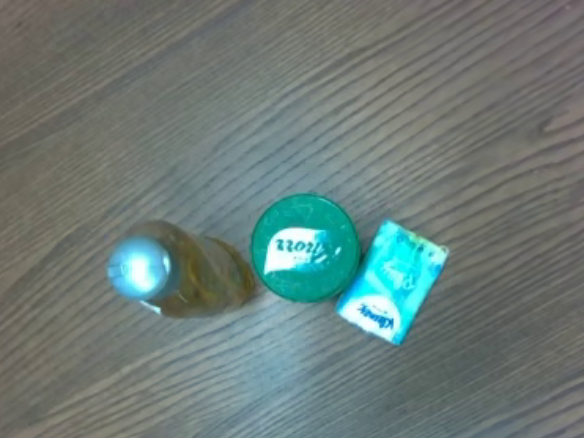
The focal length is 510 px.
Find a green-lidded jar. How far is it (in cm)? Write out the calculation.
Pixel: (306, 243)
Endpoints: (252, 248), (359, 248)
Apparent size = 359 - 252 = 107 px
Real size: about 6.3 cm
Depth = focal length * real size / apparent size = 510 * 6.3 / 107 = 30.0 cm
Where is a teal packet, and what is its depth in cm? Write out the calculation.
Pixel: (383, 298)
Endpoints: (365, 330), (418, 235)
Apparent size = sqrt((418 - 365)^2 + (330 - 235)^2) = 109 px
Real size: about 7.4 cm
Depth = focal length * real size / apparent size = 510 * 7.4 / 109 = 34.6 cm
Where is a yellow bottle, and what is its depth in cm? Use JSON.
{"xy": [177, 270], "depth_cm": 24.0}
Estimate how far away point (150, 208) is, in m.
0.409
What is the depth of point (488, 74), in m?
0.363
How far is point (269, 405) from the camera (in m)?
0.390
